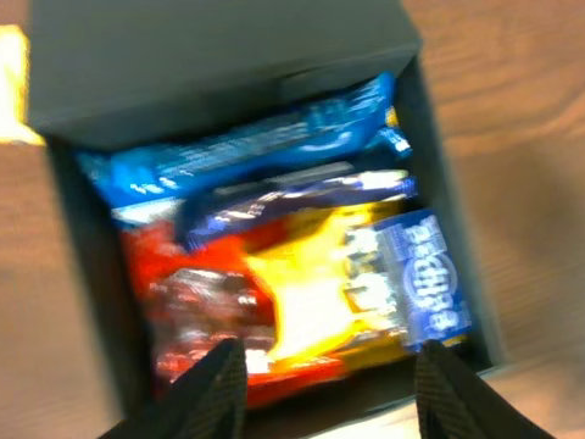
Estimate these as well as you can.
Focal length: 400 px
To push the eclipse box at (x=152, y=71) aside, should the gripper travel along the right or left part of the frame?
Left
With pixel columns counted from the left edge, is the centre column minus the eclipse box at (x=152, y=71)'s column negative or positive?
Positive
